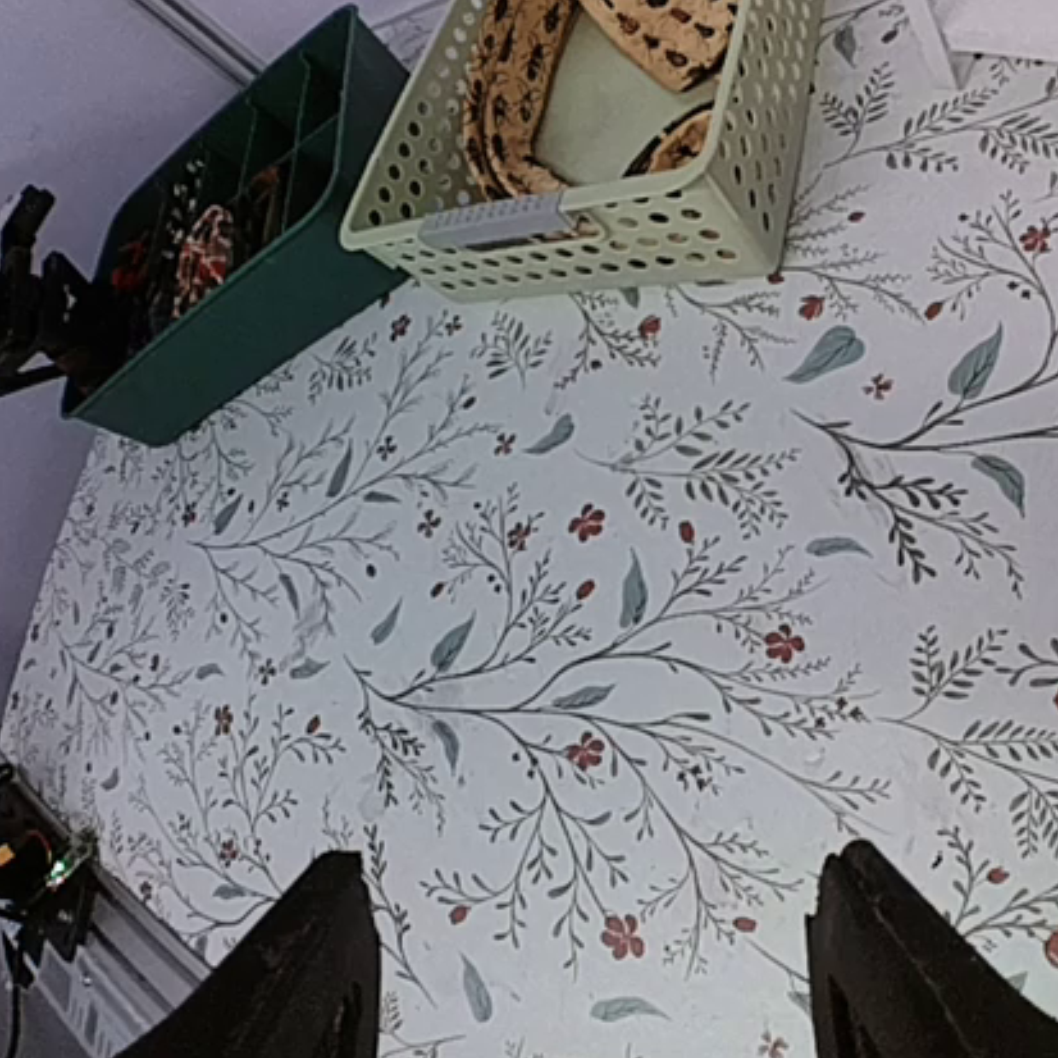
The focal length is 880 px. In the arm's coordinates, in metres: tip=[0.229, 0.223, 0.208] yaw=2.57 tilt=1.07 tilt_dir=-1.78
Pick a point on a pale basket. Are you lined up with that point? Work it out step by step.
Pale basket: at (605, 219)
Spot straight below the gripper: (937, 865)
Gap right in the image ≈ -0.071 m
Gap up in the image ≈ 0.249 m
Image right, in the arm's axes = (cos(yaw), sin(yaw)) = (cos(2.57), sin(2.57)) = (-0.841, 0.541)
Image up, in the arm's axes = (-sin(yaw), cos(yaw)) = (-0.541, -0.841)
Move = gap right · image right + gap up · image up = -0.071 · (-0.841, 0.541) + 0.249 · (-0.541, -0.841) = (-0.075, -0.248) m
New position = tip + move = (0.229, 0.223) + (-0.075, -0.248) = (0.154, -0.025) m
Length of the move = √((-0.075)² + (-0.248)²) = 0.259 m
Lined up (within 0.02 m)? 0.259 ≥ 0.02, so no
